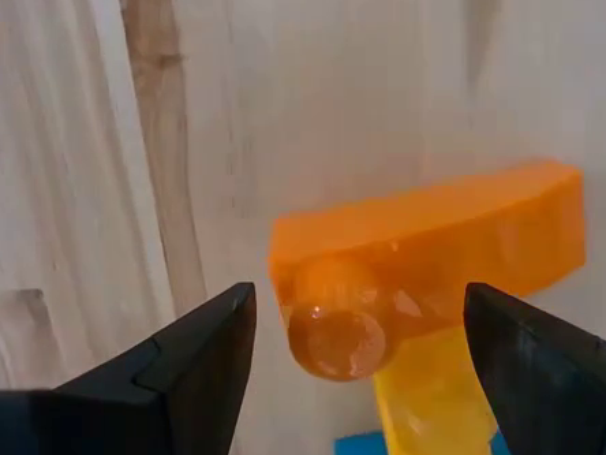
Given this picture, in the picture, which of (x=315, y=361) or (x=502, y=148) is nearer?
(x=315, y=361)

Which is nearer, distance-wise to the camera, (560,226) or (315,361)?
(315,361)

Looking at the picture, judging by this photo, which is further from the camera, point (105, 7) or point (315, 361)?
point (105, 7)

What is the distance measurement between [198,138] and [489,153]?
0.309ft

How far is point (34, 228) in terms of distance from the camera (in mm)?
150

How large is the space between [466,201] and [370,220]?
29mm

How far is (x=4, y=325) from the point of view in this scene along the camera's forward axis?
0.16m

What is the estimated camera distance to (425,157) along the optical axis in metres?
0.14

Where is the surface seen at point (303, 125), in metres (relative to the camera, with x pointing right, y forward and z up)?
(0.000, 0.139, 0.032)

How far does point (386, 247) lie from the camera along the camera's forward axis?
0.363ft

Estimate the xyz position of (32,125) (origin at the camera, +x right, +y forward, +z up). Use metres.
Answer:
(-0.083, 0.139, 0.032)

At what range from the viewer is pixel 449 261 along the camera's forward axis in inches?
4.55

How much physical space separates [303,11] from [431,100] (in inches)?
1.86

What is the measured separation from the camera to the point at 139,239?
0.495 feet

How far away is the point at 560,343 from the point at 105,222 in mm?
135

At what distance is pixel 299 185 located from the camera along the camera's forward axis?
0.14 metres

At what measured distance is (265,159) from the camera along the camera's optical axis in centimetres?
14.3

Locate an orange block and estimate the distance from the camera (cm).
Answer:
(431, 245), 11.3 cm
